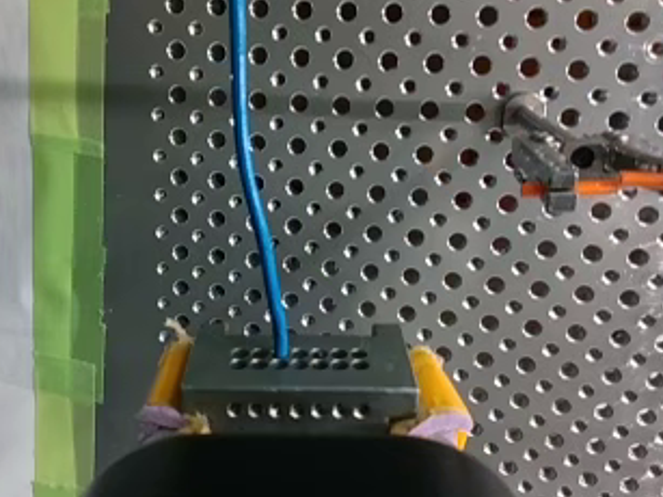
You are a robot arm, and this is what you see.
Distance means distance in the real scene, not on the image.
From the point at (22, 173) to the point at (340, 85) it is 176 mm.
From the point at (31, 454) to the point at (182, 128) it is 232 mm.
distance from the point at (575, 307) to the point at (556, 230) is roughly 40 mm
